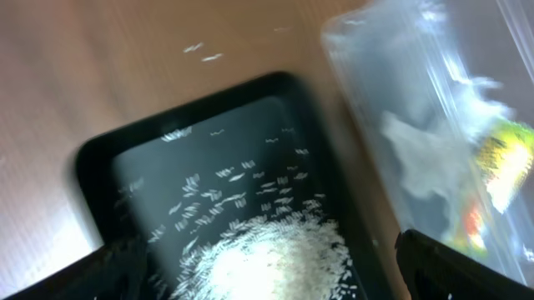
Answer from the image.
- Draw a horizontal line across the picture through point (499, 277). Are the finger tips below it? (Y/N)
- N.
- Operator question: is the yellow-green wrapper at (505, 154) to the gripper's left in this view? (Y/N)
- N
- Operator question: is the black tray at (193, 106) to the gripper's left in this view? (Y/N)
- Y
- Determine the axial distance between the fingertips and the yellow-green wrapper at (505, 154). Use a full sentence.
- Counting only the direction the gripper points, the yellow-green wrapper at (505, 154) is ahead of the jaw tips by 14.9 centimetres.
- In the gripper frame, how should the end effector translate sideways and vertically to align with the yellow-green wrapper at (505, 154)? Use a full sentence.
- To center the yellow-green wrapper at (505, 154) on the tool axis, the gripper moves 21.7 centimetres to the right and 3.9 centimetres down.
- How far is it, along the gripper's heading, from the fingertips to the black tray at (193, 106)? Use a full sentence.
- The forward distance from the fingertips along the tool axis to the black tray at (193, 106) is 16.4 centimetres.
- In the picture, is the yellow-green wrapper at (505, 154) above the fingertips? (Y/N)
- Y.
